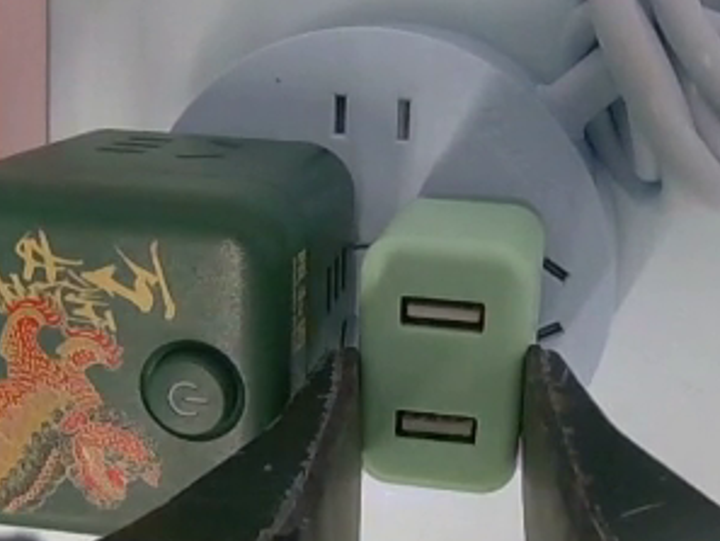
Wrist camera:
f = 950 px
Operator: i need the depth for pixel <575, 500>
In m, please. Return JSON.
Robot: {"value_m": 0.094}
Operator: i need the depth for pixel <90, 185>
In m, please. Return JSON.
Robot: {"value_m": 0.143}
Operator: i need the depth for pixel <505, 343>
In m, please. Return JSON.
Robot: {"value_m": 0.141}
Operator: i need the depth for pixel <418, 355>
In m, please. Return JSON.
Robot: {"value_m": 0.143}
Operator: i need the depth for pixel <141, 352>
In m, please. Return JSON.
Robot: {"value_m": 0.142}
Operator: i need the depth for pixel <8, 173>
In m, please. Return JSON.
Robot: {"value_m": 0.148}
